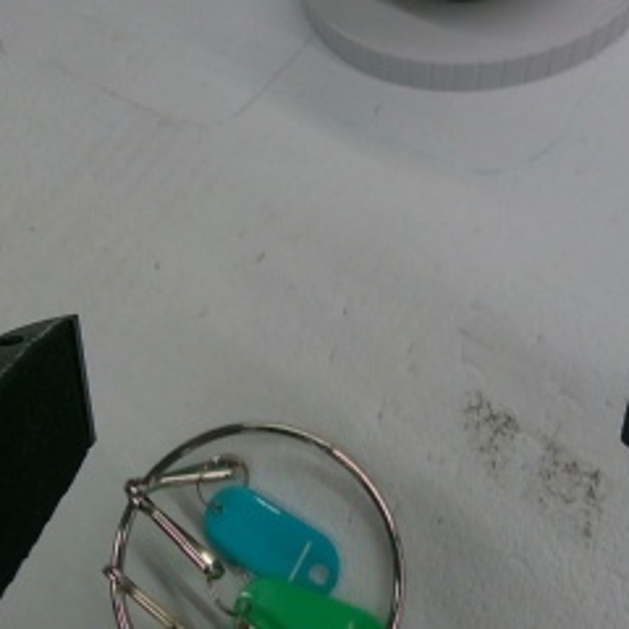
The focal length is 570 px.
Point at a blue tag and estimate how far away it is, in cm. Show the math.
Location: (260, 535)
Edge pixels: (208, 509), (337, 574)
Size in the image = √((337 - 208)² + (574 - 509)²) = 144 px
True size ≈ 4.6 cm
Depth = focal length · true size / size in the image = 570 · 4.6 / 144 = 18.2 cm
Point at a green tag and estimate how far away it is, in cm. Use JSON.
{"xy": [289, 601], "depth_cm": 17.2}
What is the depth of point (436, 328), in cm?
20.8
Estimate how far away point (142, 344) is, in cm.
22.5
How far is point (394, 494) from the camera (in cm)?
18.6
